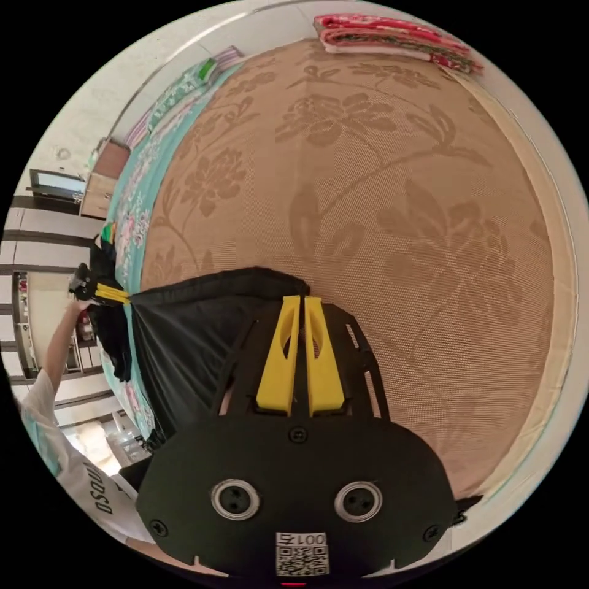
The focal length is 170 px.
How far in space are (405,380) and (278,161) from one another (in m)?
0.347

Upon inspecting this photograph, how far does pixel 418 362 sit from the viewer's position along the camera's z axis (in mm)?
161

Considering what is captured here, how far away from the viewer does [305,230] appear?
201 millimetres

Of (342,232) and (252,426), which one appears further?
(342,232)

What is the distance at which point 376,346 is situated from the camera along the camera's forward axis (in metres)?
0.180

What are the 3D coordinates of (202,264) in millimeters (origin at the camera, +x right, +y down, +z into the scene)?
(-165, -64, 272)

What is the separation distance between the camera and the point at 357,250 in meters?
0.182

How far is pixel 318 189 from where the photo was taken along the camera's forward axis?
192 millimetres

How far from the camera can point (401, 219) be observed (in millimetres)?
161

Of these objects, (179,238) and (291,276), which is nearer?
(291,276)

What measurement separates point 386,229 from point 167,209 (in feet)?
1.608

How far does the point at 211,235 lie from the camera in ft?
0.866

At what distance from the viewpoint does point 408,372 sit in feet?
0.542

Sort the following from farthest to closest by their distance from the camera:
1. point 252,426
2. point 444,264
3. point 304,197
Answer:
1. point 304,197
2. point 444,264
3. point 252,426

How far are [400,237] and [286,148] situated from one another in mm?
217

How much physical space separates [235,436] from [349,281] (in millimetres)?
177

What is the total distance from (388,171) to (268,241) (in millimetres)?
183

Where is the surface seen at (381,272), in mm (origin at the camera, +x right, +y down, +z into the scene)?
(95, -31, 174)

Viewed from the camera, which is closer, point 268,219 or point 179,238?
point 268,219

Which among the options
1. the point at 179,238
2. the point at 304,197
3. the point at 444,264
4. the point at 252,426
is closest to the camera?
the point at 252,426

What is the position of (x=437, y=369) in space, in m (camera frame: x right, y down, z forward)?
(0.166, 0.081, 0.150)

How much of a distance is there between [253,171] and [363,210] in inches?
7.45

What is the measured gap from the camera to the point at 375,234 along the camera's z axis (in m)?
0.173
